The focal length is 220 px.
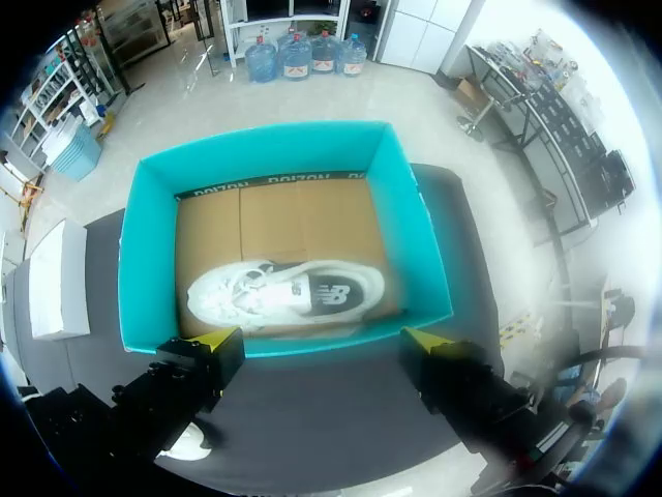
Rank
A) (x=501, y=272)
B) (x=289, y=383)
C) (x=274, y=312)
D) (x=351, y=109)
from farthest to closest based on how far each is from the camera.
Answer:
(x=351, y=109) > (x=501, y=272) > (x=289, y=383) > (x=274, y=312)

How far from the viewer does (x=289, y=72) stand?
148.3 cm

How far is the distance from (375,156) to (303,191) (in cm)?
14.9

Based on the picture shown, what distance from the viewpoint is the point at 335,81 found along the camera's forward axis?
1.61m

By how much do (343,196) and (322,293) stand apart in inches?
7.86

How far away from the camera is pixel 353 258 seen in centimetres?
38.0

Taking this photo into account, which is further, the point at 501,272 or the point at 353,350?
the point at 501,272

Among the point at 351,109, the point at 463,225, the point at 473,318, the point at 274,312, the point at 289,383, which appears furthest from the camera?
the point at 351,109

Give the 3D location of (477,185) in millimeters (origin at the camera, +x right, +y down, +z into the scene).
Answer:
(1273, -540, 1428)

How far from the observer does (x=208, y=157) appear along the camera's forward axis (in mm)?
282

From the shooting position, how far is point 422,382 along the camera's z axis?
73 millimetres

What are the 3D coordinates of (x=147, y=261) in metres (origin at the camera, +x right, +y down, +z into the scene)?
(-0.265, 0.016, 0.249)

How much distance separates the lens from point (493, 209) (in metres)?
1.38

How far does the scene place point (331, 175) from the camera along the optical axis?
1.321 feet

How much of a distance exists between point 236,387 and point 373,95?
7.173 feet

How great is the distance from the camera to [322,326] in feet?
1.08

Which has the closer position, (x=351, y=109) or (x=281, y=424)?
(x=281, y=424)

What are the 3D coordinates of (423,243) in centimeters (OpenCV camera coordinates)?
(13.3, -0.9, 27.0)

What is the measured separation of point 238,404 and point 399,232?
0.41m

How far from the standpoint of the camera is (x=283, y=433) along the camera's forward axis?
286mm

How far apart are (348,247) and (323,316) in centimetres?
13.6

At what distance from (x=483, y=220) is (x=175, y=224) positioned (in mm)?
1817

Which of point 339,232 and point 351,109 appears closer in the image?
point 339,232
